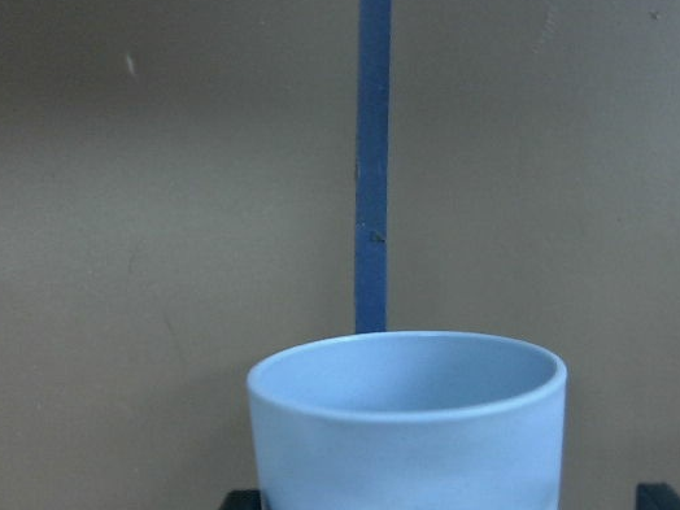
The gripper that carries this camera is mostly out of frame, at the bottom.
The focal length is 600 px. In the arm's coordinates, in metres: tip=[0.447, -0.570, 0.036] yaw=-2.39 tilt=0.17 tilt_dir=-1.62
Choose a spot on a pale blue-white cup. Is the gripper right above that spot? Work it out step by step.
Pale blue-white cup: pixel (410, 444)
Going straight down, the gripper lands at: (444, 500)
Error right in the picture ≈ -0.012 m
Error up in the picture ≈ 0.024 m
Picture right, in the arm's axes = (cos(yaw), sin(yaw)) = (cos(-2.39), sin(-2.39)) = (-0.731, -0.683)
Picture up, in the arm's axes = (-sin(yaw), cos(yaw)) = (0.683, -0.731)
Move = error right × picture right + error up × picture up = -0.012 × (-0.731, -0.683) + 0.024 × (0.683, -0.731) = (0.025, -0.009) m
Target = tip + move = (0.447, -0.570) + (0.025, -0.009) = (0.472, -0.579) m
Length of the move = √(0.025² + (-0.009)²) = 0.027 m
Lined up (within 0.02 m)? 0.027 ≥ 0.02, so no
